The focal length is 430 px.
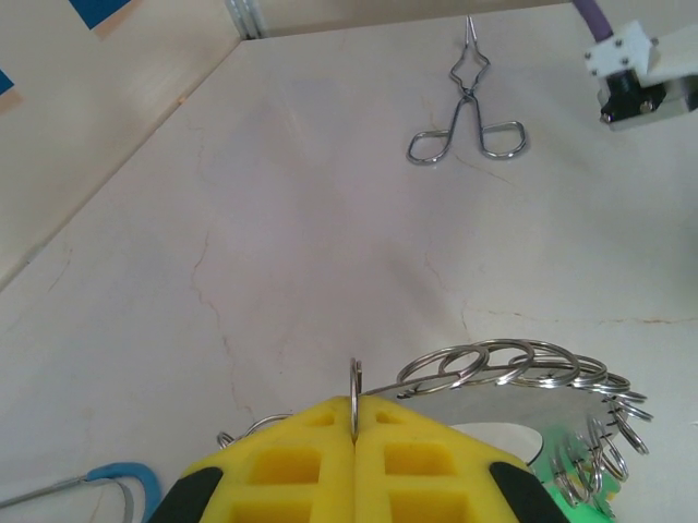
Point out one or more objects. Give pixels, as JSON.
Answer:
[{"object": "keyring", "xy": [353, 381]}]

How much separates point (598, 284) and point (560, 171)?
0.113 m

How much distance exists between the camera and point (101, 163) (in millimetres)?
575

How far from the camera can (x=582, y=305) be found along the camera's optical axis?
0.268 meters

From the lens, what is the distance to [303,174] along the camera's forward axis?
0.438m

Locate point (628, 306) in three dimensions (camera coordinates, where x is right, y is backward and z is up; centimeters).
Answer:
(17.0, -25.9, -2.8)

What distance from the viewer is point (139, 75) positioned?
608mm

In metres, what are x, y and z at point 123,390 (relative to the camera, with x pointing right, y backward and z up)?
(-0.173, -0.327, -0.100)

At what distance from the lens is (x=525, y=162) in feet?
1.184

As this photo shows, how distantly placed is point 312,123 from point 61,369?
35.0 centimetres

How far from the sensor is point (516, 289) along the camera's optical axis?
28.9 centimetres

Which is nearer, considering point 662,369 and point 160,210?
point 662,369

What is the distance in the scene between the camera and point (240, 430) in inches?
10.99

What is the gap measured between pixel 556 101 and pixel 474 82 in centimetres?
9.2

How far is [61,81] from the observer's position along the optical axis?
20.41 inches

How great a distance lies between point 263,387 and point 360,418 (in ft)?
0.760

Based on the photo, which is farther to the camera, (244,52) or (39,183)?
(244,52)

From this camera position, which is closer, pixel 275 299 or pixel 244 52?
pixel 275 299
